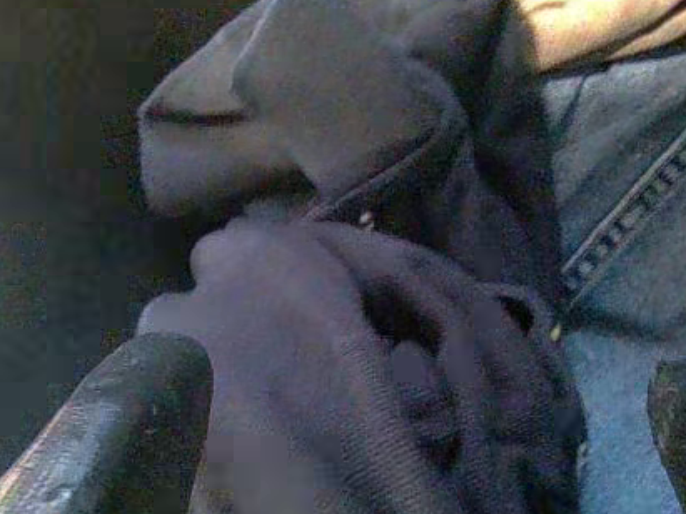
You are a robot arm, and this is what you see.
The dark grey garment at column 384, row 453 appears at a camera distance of 128 millimeters.
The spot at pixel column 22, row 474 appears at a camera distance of 65 millimeters.
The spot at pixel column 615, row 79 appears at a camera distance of 239 millimeters.
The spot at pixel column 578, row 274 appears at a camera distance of 256 millimeters.
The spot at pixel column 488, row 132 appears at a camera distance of 229 millimeters.
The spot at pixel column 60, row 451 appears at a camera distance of 67 millimeters.
